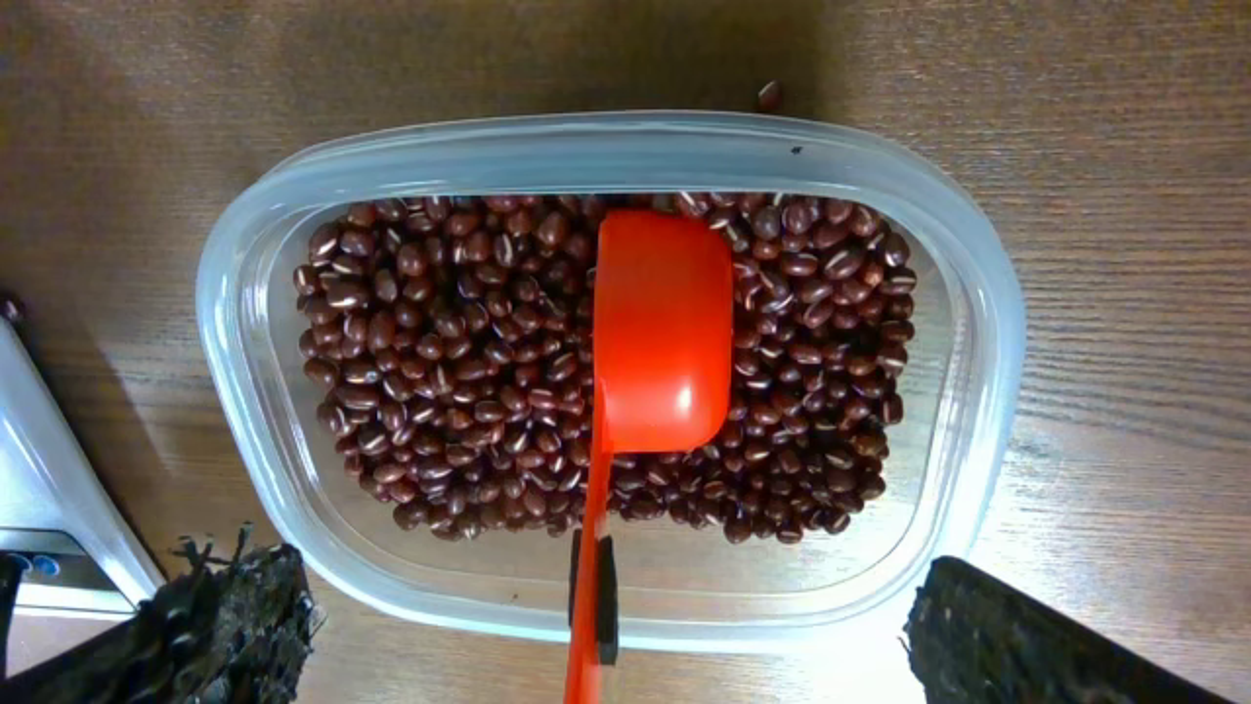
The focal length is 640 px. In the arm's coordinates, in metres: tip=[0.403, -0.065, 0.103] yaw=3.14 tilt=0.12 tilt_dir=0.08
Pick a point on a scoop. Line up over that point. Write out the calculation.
Scoop: at (661, 270)
Where the gripper would land: (646, 421)
Gap right in the picture ≈ 0.002 m
Gap up in the picture ≈ 0.031 m
Picture right, in the arm's axes = (cos(yaw), sin(yaw)) = (cos(3.14), sin(3.14)) = (-1.000, 0.002)
Picture up, in the arm's axes = (-sin(yaw), cos(yaw)) = (-0.002, -1.000)
Move = gap right * picture right + gap up * picture up = 0.002 * (-1.000, 0.002) + 0.031 * (-0.002, -1.000) = (-0.002, -0.031) m
Goal = tip + move = (0.403, -0.065) + (-0.002, -0.031) = (0.401, -0.096) m
Length of the move = sqrt((-0.002)^2 + (-0.031)^2) = 0.031 m
Lined up before moving (within 0.02 m)? 0.031 >= 0.02, so no
